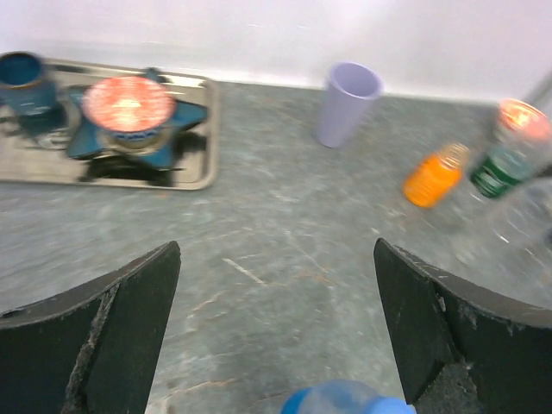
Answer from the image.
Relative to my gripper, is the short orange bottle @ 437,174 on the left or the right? Right for the short orange bottle @ 437,174.
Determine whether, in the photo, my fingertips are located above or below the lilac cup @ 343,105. The fingertips appear below the lilac cup @ 343,105 in the photo.
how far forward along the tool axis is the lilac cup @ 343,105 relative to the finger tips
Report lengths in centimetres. Around 37.4cm forward.
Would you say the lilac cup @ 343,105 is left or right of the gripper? The answer is right.
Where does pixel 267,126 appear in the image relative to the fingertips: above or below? Pixel 267,126 appears above the fingertips in the image.
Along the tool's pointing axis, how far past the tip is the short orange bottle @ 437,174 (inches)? Roughly 11.4in.
